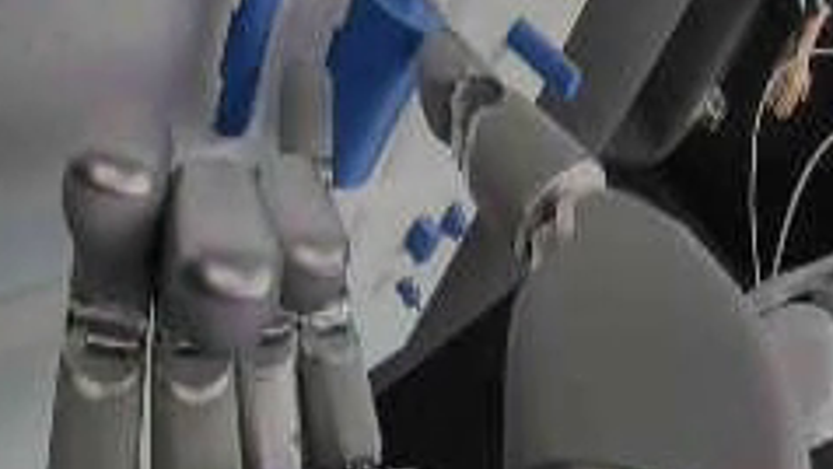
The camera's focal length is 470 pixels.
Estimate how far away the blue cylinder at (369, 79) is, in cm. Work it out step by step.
Actual size ≈ 2.7 cm
Edges: (326, 60), (406, 95)
Size in pixels = √((406 - 326)² + (95 - 60)²) = 87 px
Distance from the camera = focal length · actual size / size in pixels = 470 · 2.7 / 87 = 14.6 cm
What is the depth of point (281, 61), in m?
0.155
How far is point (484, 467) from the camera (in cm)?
89.4
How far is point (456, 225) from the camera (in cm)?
32.4
